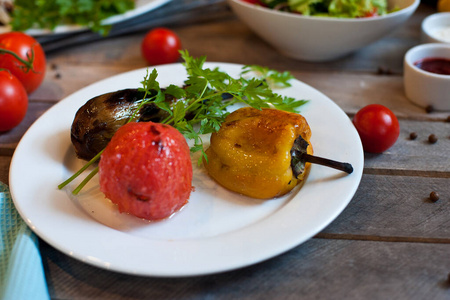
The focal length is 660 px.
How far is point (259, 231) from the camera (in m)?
0.451
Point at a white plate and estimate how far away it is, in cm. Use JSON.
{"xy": [207, 207], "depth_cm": 48.7}
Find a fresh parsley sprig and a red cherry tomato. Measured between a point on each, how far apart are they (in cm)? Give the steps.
Fresh parsley sprig: pixel (210, 98), depth ≈ 54.3 cm
Red cherry tomato: pixel (376, 127), depth ≈ 55.0 cm
Offset in the image plane ≈ 14.0 cm
Depth offset = 55.0 − 54.3 = 0.7 cm
Total distance = √(offset in the image plane² + depth offset²) = √(14.0² + 0.7²) = 14.0 cm
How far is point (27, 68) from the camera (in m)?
0.618
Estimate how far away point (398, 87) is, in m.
0.672
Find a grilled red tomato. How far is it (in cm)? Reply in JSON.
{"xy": [147, 170], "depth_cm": 44.4}
